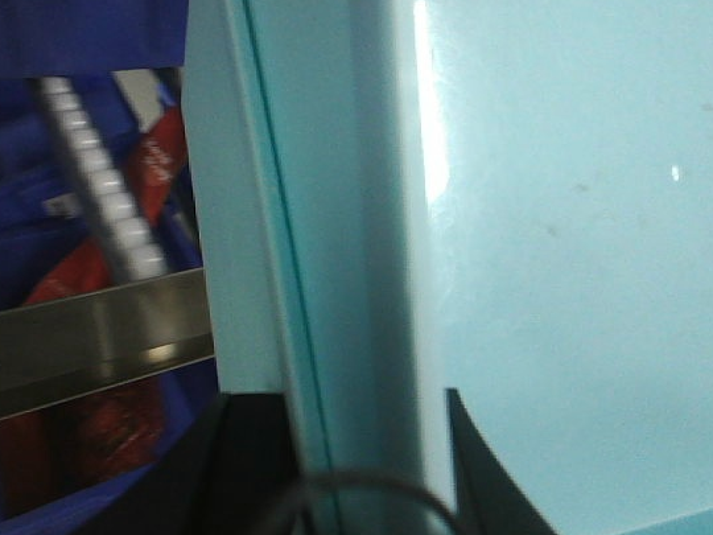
Prompt: the depth at the surface at (465,196)? I need it in m. Just the number.
Response: 0.173

Prompt: Which one is closer up, the surface at (402,480) or the surface at (440,304)?
Response: surface at (402,480)

Prompt: What's the distance between the surface at (277,192) and the surface at (137,297)? I need it in m. Just the number.
Response: 0.375

Prompt: Is the distance from the camera to the surface at (510,507) smaller than the distance from the camera to the surface at (137,297)? True or false?
Response: True.

Prompt: What depth would a depth sensor at the camera report for the surface at (134,521)? I need it in m. Just the number.
Response: 0.072

